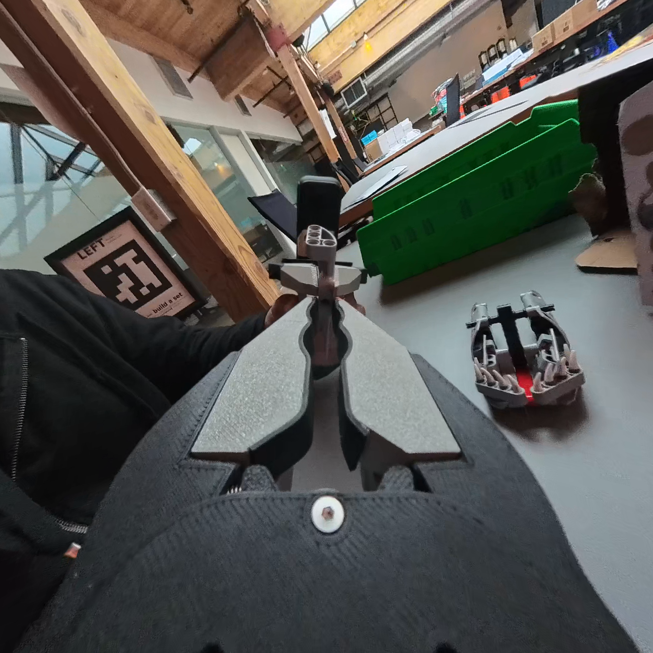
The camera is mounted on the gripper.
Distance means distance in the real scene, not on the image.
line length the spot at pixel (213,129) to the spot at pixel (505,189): 485 cm
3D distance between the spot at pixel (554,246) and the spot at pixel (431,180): 28 cm
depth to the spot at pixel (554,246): 30 cm
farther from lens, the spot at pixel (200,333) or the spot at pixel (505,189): the spot at pixel (200,333)
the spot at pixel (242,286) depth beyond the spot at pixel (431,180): 52 cm
